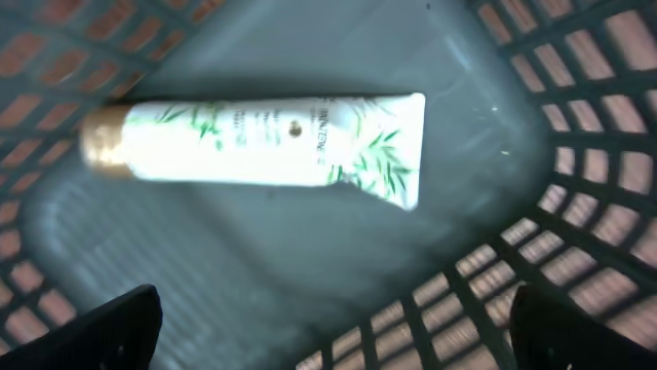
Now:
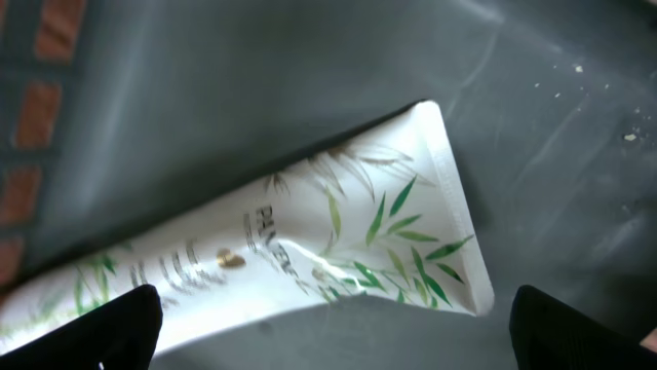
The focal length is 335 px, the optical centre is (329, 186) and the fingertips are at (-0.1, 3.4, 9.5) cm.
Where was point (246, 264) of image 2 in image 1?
[301, 135]
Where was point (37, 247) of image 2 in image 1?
[144, 85]
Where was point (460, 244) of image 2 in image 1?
[410, 170]
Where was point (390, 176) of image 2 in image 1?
[390, 122]
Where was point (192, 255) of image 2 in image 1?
[276, 117]
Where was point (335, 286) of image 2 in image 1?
[344, 165]
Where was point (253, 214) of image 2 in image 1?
[317, 109]
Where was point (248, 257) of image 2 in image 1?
[306, 131]
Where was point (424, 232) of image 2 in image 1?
[396, 157]
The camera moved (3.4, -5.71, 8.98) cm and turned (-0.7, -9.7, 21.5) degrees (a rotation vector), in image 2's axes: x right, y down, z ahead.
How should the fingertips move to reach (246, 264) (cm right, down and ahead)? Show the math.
Same point in image 1: (301, 135)
Lens distortion: small
Corrected for the turn = (301, 135) rotated by (0.7, 9.7, -21.5) degrees = (339, 134)
Parallax in y = 134 - 264 = -130 px
Pixels from centre = 134 - 186 = -52 px
Depth = (focal length * move down - pixels from centre * move ahead) / parallax = (335 * (-5.71) - (-52) * 8.98) / (-130) = (-1912.85 - (-466.96)) / (-130) = -1445.89 / (-130) = 11.1 cm
Right of the camera = (x - centre x) * depth / focal length = (246 - 329) * 11.1 / 335 = -2.8 cm
Down from the camera = (y - centre y) * depth / focal length = (264 - 186) * 11.1 / 335 = 2.6 cm
Offset = (right, down, depth) - fingertips = (-2.8, 2.6, 11.1) - (-0.1, 3.4, 9.5) = (-2.7, -0.8, 1.6) cm
Would the fingertips close on that exact spot? no
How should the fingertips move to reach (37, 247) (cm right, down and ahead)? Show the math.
Same point in image 1: (144, 85)
Lens distortion: small
Corrected for the turn = (144, 85) rotated by (0.7, 9.7, -21.5) degrees = (189, 148)
Parallax in x = 189 - 37 = 152 px
Pixels from centre = 189 - 329 = -140 px
Depth = (focal length * move right - pixels from centre * move ahead) / parallax = (335 * 3.4 - (-140) * 8.98) / 152 = (1139 - (-1257.2)) / 152 = 2396.2 / 152 = 15.8 cm
Right of the camera ~ -14.0 cm
Down from the camera ~ 2.9 cm
Offset = (right, down, depth) - fingertips = (-14.0, 2.9, 15.8) - (-0.1, 3.4, 9.5) = (-13.9, -0.5, 6.3) cm
Would the fingertips close on that exact spot? no
